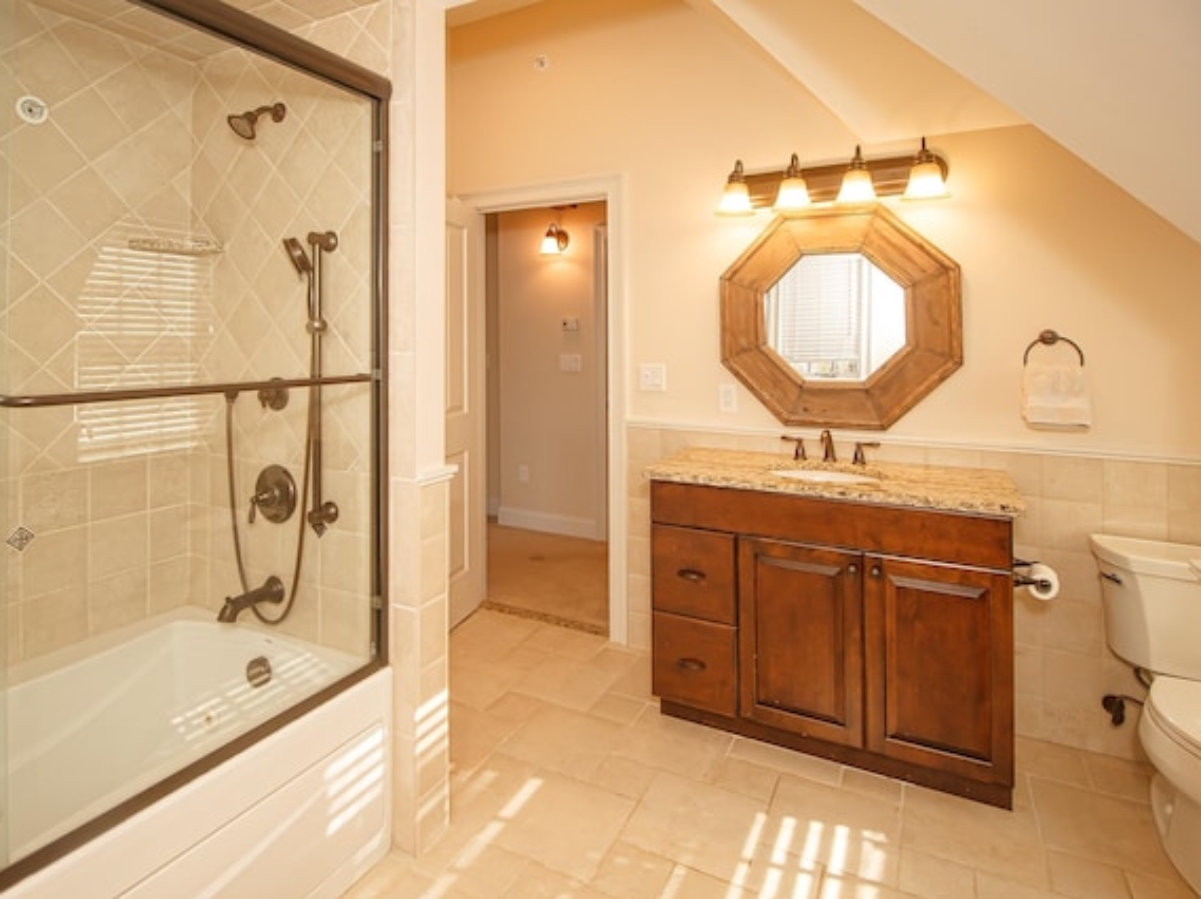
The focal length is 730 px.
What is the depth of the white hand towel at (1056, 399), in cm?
239.5
